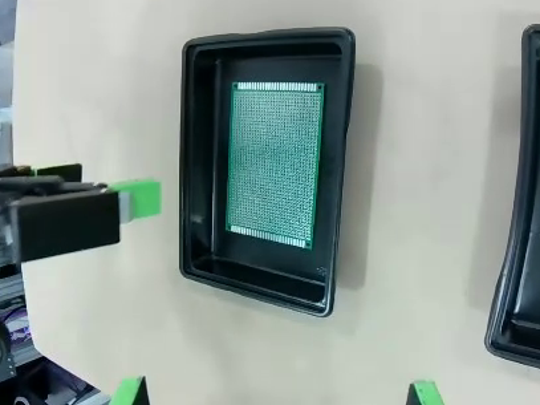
distance camera point (226, 238)
A rough figure will do. Don't use digits.
thirty-nine centimetres
In terms of distance to the camera, which is greater: point (97, 205) or point (463, 122)?
point (463, 122)
What depth does the camera see point (329, 55) at? A rough figure will do. Don't use digits.
thirty-two centimetres
Of point (419, 279) and point (538, 169), which has the smaller depth?
point (538, 169)
